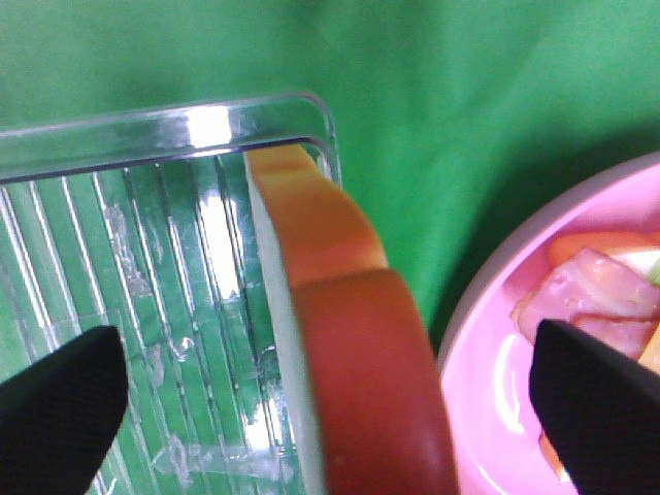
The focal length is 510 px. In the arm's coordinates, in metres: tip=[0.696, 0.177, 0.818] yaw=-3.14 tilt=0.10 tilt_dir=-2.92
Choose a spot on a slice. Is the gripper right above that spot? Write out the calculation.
Slice: pixel (344, 340)
Where the gripper would land: (302, 234)
Gap right in the image ≈ -0.003 m
Gap up in the image ≈ 0.030 m, after correcting for the viewing angle (in raw pixels, the point is below the landing spot)
Image right, in the arm's axes = (cos(yaw), sin(yaw)) = (cos(-3.14), sin(-3.14)) = (-1.000, -0.002)
Image up, in the arm's axes = (-sin(yaw), cos(yaw)) = (0.002, -1.000)
Move = gap right × image right + gap up × image up = -0.003 × (-1.000, -0.002) + 0.030 × (0.002, -1.000) = (0.003, -0.030) m
New position = tip + move = (0.696, 0.177) + (0.003, -0.030) = (0.699, 0.147) m
Length of the move = √(0.003² + (-0.030)²) = 0.030 m
Lined up (within 0.02 m)? 0.030 ≥ 0.02, so no
